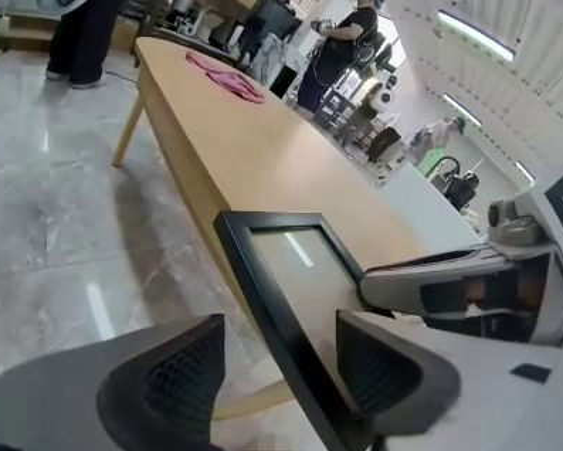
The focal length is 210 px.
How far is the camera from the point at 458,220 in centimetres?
84.1

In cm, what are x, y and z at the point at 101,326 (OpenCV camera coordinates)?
(-39.6, 23.1, 37.0)

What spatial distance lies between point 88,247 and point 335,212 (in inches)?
23.60

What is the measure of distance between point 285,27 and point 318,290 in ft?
11.20

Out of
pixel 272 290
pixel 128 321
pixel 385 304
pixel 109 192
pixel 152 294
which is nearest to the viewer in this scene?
pixel 272 290

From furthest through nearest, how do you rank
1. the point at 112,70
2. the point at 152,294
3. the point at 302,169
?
the point at 112,70
the point at 152,294
the point at 302,169

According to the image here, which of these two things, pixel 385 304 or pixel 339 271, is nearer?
pixel 385 304

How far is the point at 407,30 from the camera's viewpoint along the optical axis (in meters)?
2.84

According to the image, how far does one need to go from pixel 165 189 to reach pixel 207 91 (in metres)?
0.51

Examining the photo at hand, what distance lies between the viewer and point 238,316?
59.7cm

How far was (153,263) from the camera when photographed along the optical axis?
53.9 cm

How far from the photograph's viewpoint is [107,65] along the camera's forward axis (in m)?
1.03

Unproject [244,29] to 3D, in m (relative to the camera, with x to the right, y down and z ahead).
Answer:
(-0.431, -2.284, 1.913)

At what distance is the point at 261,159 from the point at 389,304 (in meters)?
0.20

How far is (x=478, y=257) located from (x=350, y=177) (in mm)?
374

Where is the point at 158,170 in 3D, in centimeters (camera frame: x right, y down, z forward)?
(-48.1, -20.9, 74.9)

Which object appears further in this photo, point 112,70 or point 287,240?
point 112,70

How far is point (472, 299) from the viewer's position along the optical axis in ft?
0.33

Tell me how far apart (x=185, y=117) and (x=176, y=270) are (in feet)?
1.56

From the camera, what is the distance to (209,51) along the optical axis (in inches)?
61.69

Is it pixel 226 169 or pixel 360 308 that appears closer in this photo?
pixel 360 308

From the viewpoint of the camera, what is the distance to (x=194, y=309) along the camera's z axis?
0.53 m

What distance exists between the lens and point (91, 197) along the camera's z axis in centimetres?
51.8
